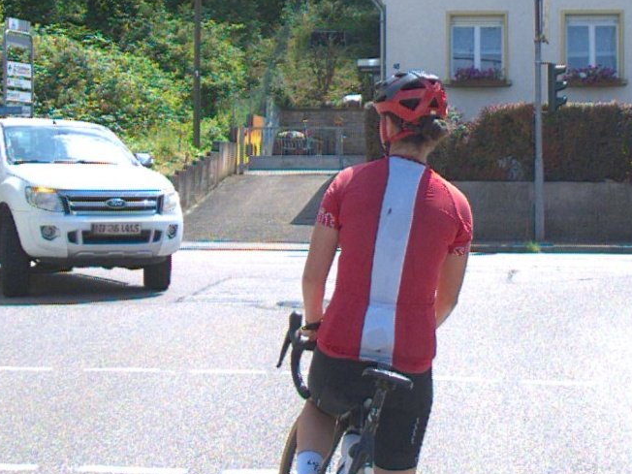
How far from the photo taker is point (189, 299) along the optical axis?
51.9 feet

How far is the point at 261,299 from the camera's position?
15768 millimetres

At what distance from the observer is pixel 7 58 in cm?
3486

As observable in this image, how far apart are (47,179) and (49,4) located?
28.6 meters

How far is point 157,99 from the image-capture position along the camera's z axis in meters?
40.2

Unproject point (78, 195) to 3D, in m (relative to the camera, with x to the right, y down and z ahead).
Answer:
(-2.44, -0.41, 16.11)

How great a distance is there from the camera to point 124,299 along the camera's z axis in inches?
625

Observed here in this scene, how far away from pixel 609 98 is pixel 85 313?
22.3m

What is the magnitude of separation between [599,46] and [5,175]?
21.0 metres

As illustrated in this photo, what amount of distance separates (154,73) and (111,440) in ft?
127

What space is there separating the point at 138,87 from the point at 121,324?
80.9 feet

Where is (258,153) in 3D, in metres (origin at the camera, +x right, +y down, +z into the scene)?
(-1.70, -2.37, 46.44)

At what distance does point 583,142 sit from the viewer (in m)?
29.3

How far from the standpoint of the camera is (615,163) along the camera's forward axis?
29.4 metres

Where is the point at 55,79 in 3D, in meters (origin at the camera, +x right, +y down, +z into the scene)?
(-5.76, -3.31, 34.61)

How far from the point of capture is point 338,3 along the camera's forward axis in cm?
6008

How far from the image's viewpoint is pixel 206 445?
26.5ft
